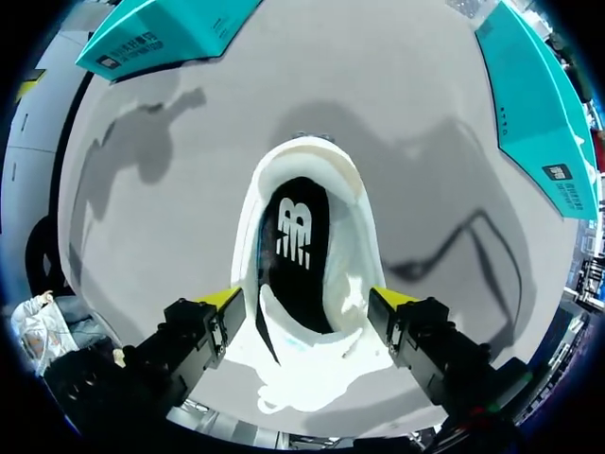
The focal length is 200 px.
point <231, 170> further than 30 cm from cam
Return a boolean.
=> false
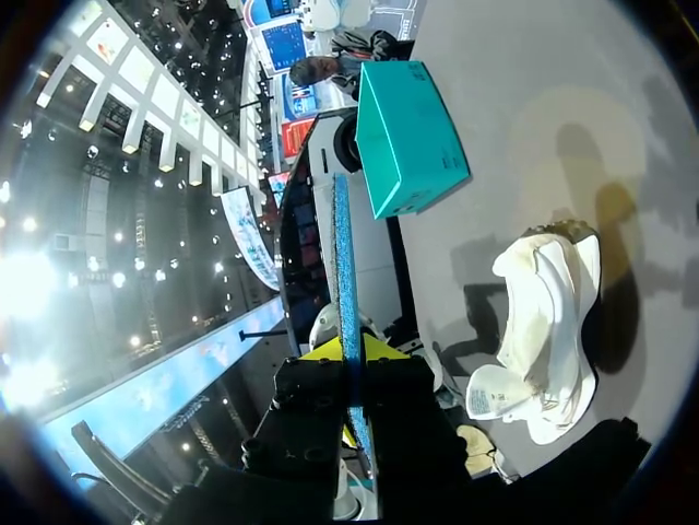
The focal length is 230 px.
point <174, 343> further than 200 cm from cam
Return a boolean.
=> true
